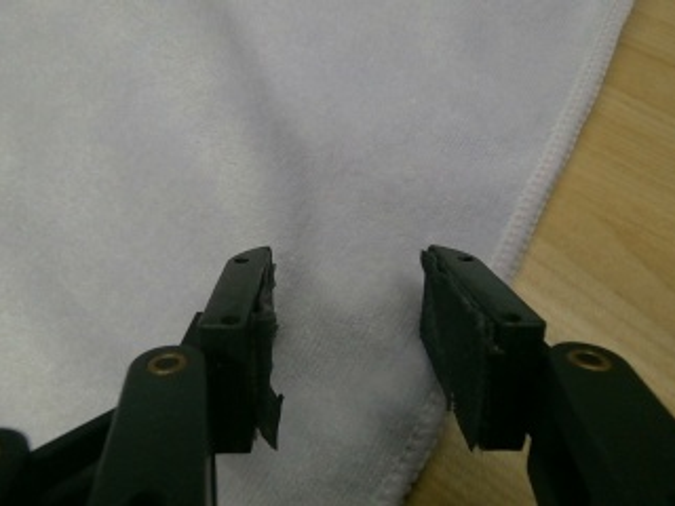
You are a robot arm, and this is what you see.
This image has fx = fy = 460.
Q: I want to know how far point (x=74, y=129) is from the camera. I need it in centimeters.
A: Approx. 14.0cm
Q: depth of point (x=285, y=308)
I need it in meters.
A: Approx. 0.100m
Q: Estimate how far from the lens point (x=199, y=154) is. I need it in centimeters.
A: Approx. 13.4cm
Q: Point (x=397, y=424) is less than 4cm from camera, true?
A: No
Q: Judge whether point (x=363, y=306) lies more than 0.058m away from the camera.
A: Yes
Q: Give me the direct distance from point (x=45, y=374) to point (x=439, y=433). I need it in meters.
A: Approx. 0.088m
